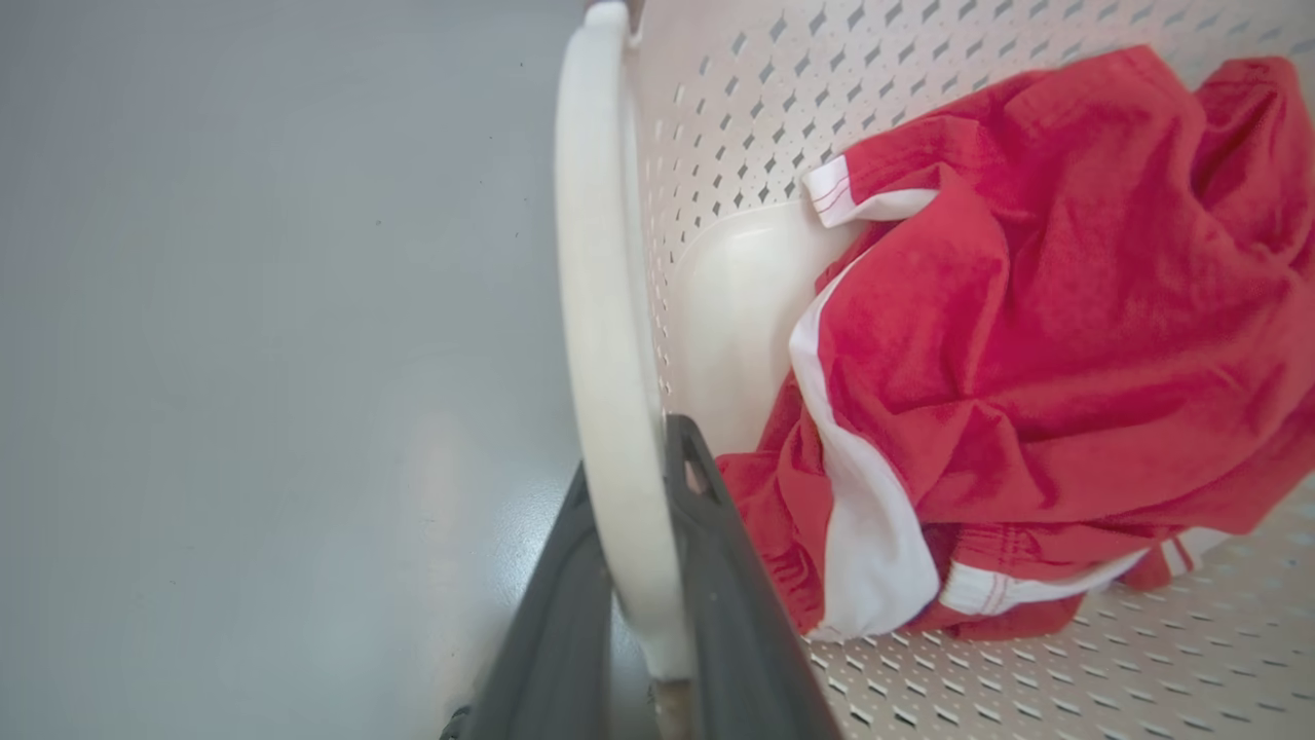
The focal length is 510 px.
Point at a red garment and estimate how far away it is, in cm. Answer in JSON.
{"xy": [1065, 322], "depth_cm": 15.4}
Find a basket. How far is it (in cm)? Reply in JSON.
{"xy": [723, 90], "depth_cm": 16.7}
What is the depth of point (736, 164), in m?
0.20
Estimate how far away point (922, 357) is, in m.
0.16
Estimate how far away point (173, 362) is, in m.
0.35
